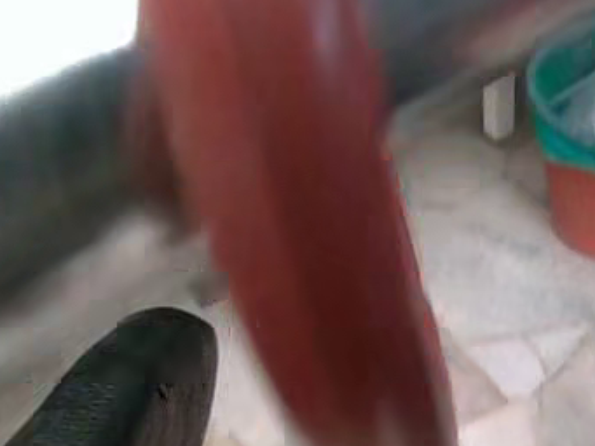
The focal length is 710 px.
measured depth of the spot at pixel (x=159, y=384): 80 mm
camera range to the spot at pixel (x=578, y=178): 893 mm
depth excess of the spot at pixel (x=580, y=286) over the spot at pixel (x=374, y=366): 928 mm
